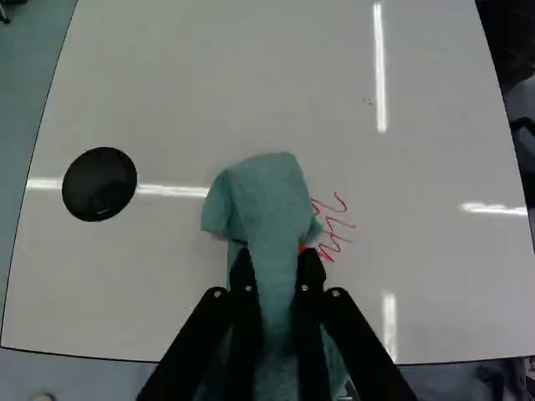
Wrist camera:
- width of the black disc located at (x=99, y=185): 81 mm
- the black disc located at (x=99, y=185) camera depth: 208 mm
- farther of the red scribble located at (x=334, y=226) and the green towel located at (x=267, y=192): The red scribble
